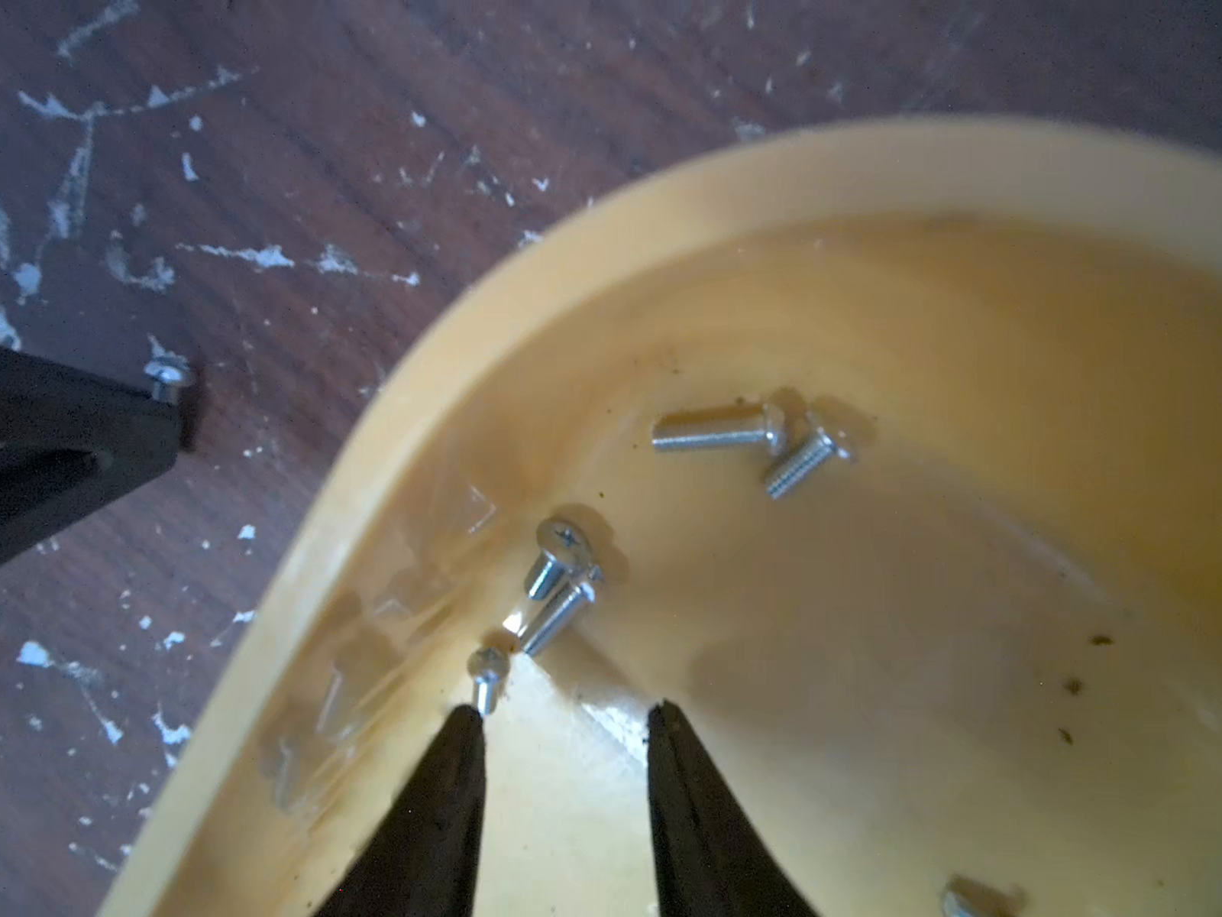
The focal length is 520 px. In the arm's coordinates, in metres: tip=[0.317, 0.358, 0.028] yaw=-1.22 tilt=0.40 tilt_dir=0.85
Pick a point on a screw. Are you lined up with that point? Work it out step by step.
Screw: at (758, 425)
Where the gripper would land: (575, 688)
Gap right in the image ≈ 0.035 m
Gap up in the image ≈ 0.055 m
Image right, in the arm's axes = (cos(yaw), sin(yaw)) = (cos(-1.22), sin(-1.22)) = (0.344, -0.939)
Image up, in the arm's axes = (-sin(yaw), cos(yaw)) = (0.939, 0.344)
Move = gap right * image right + gap up * image up = 0.035 * (0.344, -0.939) + 0.055 * (0.939, 0.344) = (0.064, -0.014) m
New position = tip + move = (0.317, 0.358) + (0.064, -0.014) = (0.381, 0.344) m
Distance to move = sqrt(0.064^2 + (-0.014)^2) = 0.066 m
Lined up (within 0.02 m)? 0.066 >= 0.02, so no
